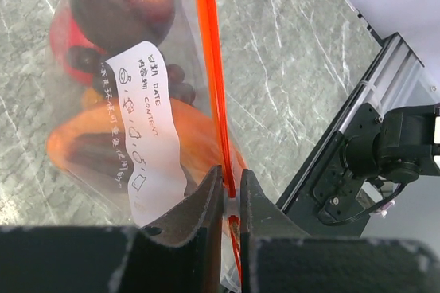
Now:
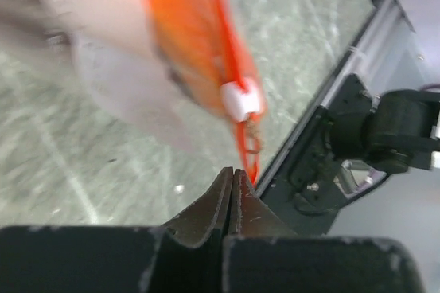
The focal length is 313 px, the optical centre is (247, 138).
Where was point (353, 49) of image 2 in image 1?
[365, 83]
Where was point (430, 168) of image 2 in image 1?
[439, 174]
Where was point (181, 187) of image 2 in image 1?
hidden
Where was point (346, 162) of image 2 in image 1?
[367, 181]
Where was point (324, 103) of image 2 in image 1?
[340, 129]
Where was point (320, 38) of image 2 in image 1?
[332, 74]
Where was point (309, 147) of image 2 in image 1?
[328, 166]
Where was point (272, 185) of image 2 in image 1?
[296, 199]
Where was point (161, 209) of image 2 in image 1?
hidden
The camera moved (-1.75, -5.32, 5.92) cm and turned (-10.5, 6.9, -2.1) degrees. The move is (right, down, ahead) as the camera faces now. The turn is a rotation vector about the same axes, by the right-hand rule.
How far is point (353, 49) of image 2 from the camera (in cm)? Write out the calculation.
Same point in image 1: (365, 83)
Lens distortion: small
With the camera's turn undone = (365, 83) rotated by (10.5, -6.9, 2.1) degrees = (331, 28)
Parallax in x = 331 - 353 = -22 px
Pixels from centre = 331 - 247 = 84 px
Depth = (focal length · move right - pixels from centre · move ahead) / parallax = (313 · (-1.75) - 84 · 5.92) / (-22) = (-547.75 - 497.28) / (-22) = -1045.03 / (-22) = 47.5 cm
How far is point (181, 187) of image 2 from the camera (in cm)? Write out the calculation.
Same point in image 1: hidden, so can't triangulate
Depth by eye ≈ 31.9 cm
